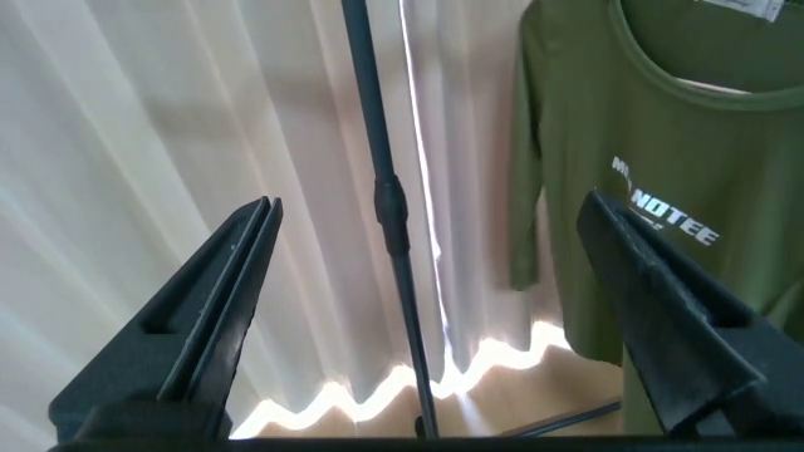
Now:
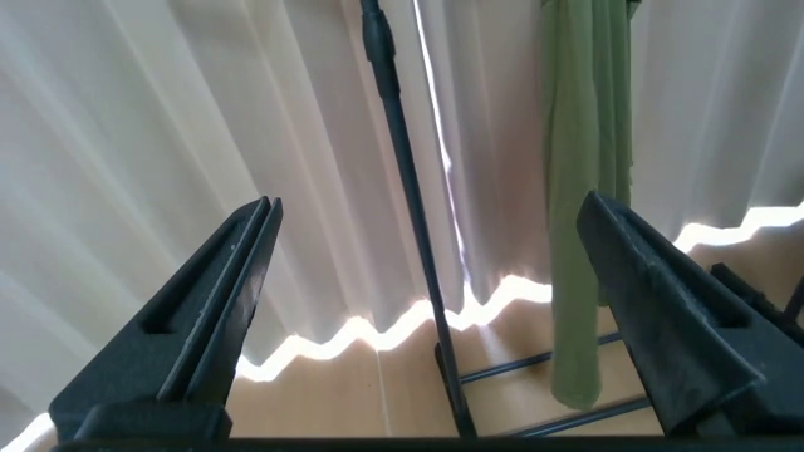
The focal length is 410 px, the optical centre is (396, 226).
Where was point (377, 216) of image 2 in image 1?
[361, 296]
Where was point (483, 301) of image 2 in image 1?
[462, 369]
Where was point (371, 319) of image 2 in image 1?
[348, 387]
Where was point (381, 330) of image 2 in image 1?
[359, 401]
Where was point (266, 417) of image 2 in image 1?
out of view
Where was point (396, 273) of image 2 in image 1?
[377, 346]
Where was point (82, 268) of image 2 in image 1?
[28, 350]
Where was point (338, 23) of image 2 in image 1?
[330, 115]
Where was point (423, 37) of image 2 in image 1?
[419, 130]
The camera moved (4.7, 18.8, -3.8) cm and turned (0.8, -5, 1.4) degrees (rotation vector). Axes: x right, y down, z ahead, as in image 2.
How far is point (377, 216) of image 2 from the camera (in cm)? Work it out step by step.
Same point in image 1: (361, 296)
Lens distortion: small
Corrected for the turn = (361, 296) rotated by (-0.8, 5, -1.4) degrees = (399, 302)
Parallax in y = 302 - 216 = 86 px
Pixels from centre = 302 - 226 = 76 px
Depth = (focal length * move down - pixels from centre * move ahead) / parallax = (410 * 18.8 - 76 * (-3.8)) / 86 = (7708 - (-288.8)) / 86 = 7996.8 / 86 = 93.0 cm
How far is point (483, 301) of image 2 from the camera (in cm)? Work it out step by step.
Same point in image 1: (462, 369)
Lens distortion: small
Corrected for the turn = (462, 369) rotated by (-0.8, 5, -1.4) degrees = (503, 376)
Parallax in y = 376 - 301 = 75 px
Pixels from centre = 376 - 226 = 150 px
Depth = (focal length * move down - pixels from centre * move ahead) / parallax = (410 * 18.8 - 150 * (-3.8)) / 75 = (7708 - (-570)) / 75 = 8278 / 75 = 110.4 cm
